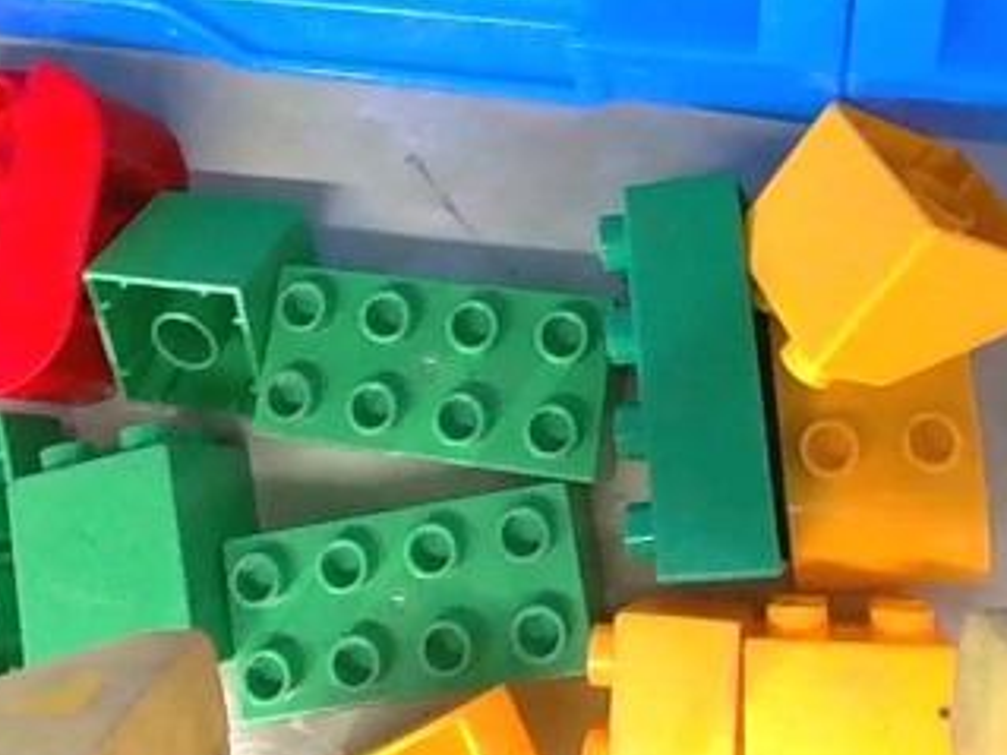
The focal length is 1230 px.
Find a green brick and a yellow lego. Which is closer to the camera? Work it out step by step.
Green brick: at (452, 595), depth ≈ 20.7 cm
Yellow lego: at (894, 263), depth ≈ 17.3 cm
Comparison: 17.3 < 20.7
Answer: yellow lego
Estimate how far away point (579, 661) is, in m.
0.20
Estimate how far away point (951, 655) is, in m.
0.18
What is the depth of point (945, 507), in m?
0.20
